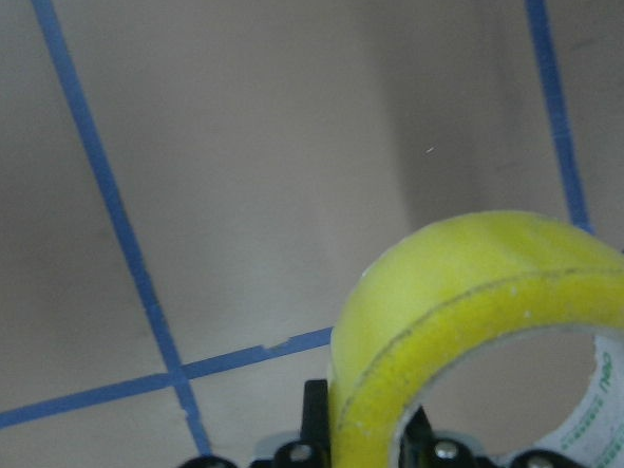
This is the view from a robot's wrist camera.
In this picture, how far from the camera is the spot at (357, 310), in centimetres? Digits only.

14.4

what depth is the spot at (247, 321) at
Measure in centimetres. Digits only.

28.5

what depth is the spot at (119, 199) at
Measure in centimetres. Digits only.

27.3

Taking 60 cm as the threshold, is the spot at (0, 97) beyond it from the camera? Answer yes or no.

no

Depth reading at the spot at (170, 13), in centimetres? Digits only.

25.3

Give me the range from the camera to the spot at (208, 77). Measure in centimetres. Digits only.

25.8

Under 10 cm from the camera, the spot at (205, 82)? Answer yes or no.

no

